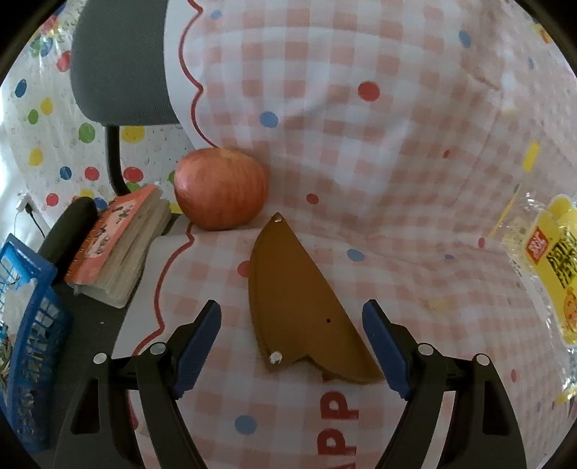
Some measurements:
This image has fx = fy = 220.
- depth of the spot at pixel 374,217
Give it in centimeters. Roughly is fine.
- 20 cm
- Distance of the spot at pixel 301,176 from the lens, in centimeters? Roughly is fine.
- 19 cm
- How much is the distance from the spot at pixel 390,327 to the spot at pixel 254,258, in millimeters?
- 106 mm
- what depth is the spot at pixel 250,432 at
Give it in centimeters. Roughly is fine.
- 9 cm
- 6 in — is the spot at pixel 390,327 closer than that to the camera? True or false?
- true
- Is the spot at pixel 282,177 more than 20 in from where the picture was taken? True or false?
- false
